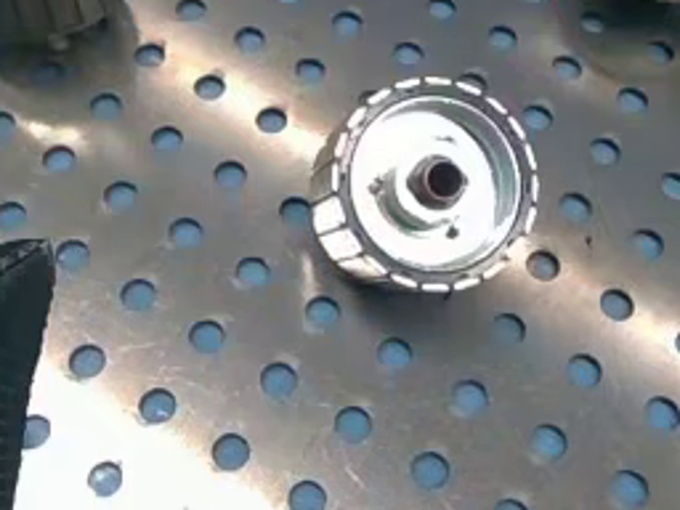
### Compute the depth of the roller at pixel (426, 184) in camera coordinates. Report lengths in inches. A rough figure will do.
8 inches

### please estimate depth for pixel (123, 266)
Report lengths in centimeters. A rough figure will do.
21 centimeters

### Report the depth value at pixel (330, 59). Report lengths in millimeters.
238 millimeters

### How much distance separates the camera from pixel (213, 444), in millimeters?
197 millimeters

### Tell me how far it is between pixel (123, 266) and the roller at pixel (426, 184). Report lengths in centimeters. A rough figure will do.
6 centimeters

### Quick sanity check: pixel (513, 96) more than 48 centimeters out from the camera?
nope

